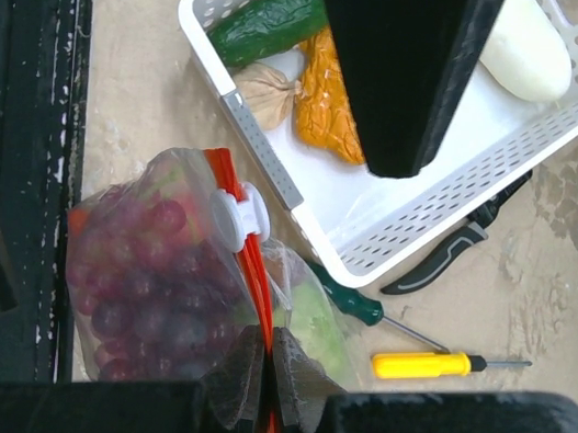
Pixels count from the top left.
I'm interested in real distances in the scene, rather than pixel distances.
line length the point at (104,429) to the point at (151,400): 0.3 cm
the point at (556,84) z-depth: 38.8 cm
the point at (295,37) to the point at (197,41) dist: 8.8 cm
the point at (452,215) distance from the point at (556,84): 16.7 cm
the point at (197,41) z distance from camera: 28.1 cm
